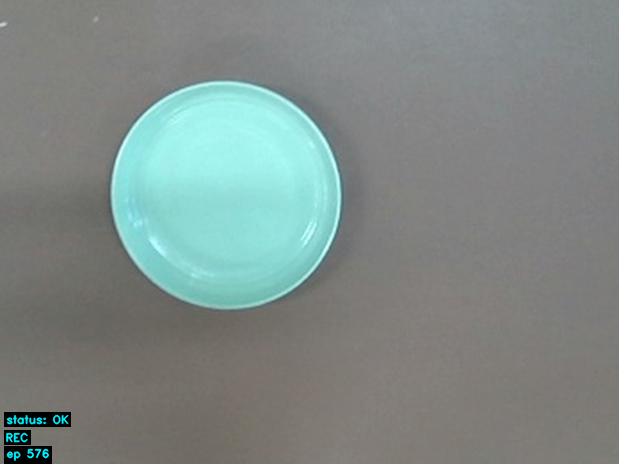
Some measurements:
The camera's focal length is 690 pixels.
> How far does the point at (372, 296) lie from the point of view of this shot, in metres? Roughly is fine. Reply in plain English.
The point at (372, 296) has a depth from the camera of 0.64 m.
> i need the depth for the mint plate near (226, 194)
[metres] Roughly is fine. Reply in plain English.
From where the picture was taken, the mint plate near (226, 194) is about 0.61 m away.
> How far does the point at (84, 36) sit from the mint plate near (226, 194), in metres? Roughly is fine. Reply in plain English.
As the crow flies, the mint plate near (226, 194) to the point at (84, 36) is 0.18 m.
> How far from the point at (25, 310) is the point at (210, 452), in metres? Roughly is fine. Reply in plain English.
The Euclidean distance from the point at (210, 452) to the point at (25, 310) measures 0.23 m.
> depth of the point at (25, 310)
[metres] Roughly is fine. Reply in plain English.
Measured from the camera, the point at (25, 310) is 0.64 m away.
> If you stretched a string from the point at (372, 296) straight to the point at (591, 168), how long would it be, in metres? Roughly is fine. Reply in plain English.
The distance from the point at (372, 296) to the point at (591, 168) is 0.22 m.
